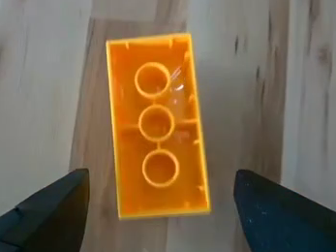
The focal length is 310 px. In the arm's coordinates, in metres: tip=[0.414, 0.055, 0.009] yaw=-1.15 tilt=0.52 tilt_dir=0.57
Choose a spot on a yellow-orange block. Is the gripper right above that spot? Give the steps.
Yellow-orange block: at (157, 138)
Spot straight below the gripper: (168, 185)
Error right in the image ≈ -0.003 m
Error up in the image ≈ 0.017 m
Image right, in the arm's axes = (cos(yaw), sin(yaw)) = (cos(-1.15), sin(-1.15)) = (0.408, -0.913)
Image up, in the arm's axes = (-sin(yaw), cos(yaw)) = (0.913, 0.408)
Move = error right × image right + error up × image up = -0.003 × (0.408, -0.913) + 0.017 × (0.913, 0.408) = (0.014, 0.010) m
Goal = tip + move = (0.414, 0.055) + (0.014, 0.010) = (0.428, 0.065) m
Length of the move = √(0.014² + 0.010²) = 0.017 m
Lined up (within 0.02 m)? 0.017 < 0.02, so yes
